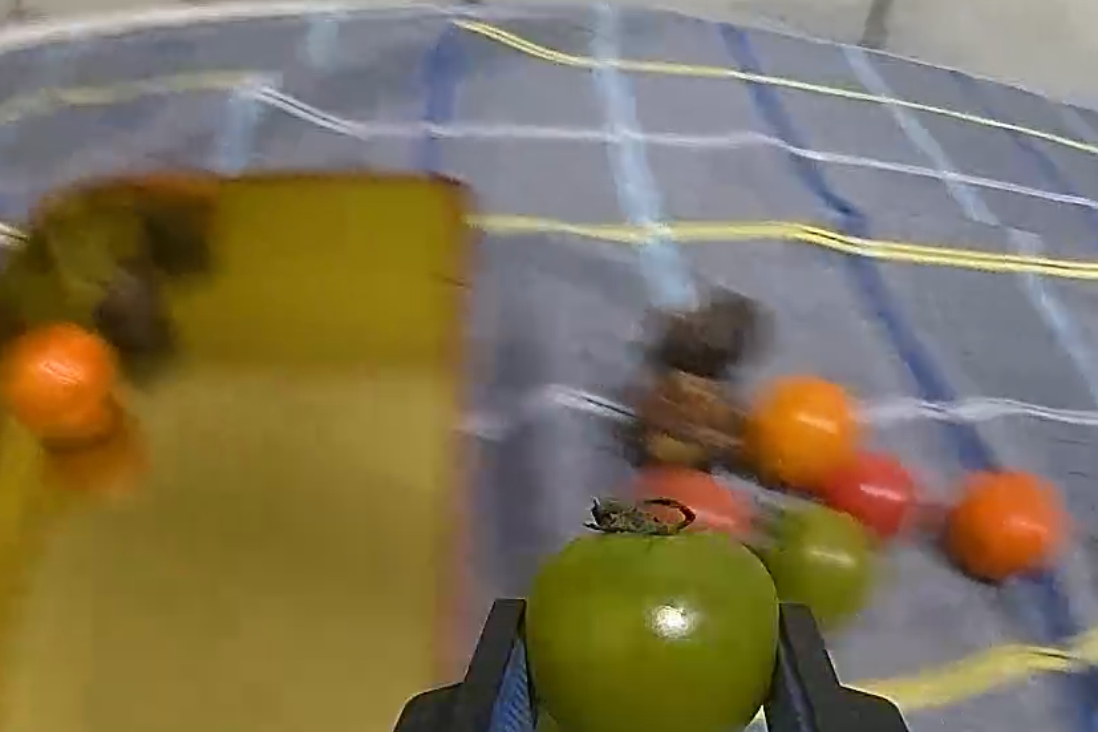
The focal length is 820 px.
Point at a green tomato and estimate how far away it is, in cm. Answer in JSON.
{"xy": [652, 652], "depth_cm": 10.0}
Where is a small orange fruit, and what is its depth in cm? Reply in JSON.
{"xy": [57, 377], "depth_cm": 21.0}
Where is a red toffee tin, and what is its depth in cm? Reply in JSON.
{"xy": [154, 524], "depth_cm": 21.6}
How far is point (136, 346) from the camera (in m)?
0.260
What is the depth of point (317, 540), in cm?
22.5
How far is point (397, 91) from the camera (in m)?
0.419
